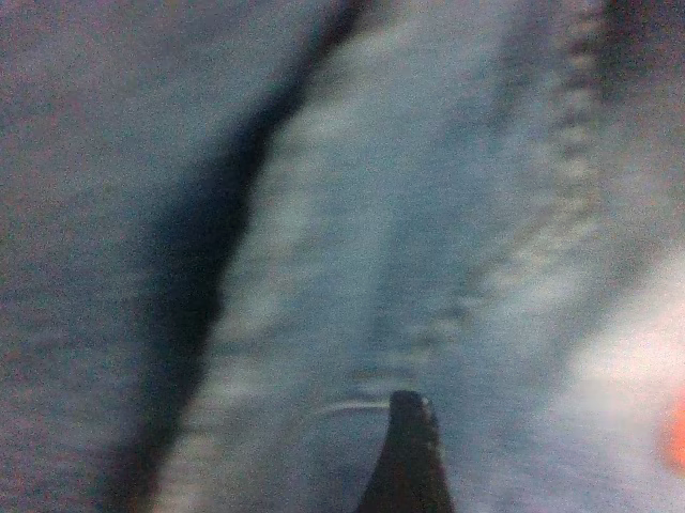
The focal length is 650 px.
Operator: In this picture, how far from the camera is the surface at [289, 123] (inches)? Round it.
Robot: 9 in
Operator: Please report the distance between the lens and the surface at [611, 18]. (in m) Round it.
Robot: 0.19 m
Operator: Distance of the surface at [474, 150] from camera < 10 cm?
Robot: No
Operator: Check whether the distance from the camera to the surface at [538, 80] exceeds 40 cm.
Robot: No
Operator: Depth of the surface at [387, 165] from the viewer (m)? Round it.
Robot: 0.22 m
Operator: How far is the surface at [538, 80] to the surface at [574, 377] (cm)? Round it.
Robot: 9 cm
